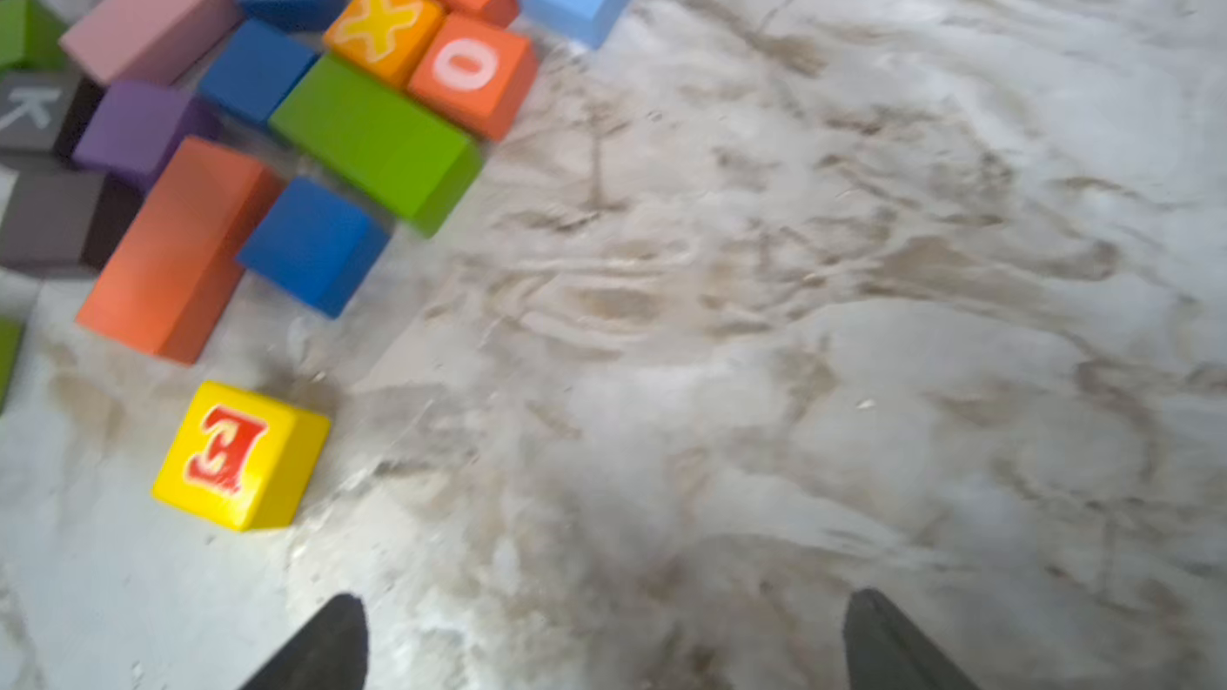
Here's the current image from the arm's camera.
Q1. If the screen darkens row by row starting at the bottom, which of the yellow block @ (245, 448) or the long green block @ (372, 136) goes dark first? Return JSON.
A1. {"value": "the yellow block"}

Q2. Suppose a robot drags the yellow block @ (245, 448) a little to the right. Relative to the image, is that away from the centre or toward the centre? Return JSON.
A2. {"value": "toward the centre"}

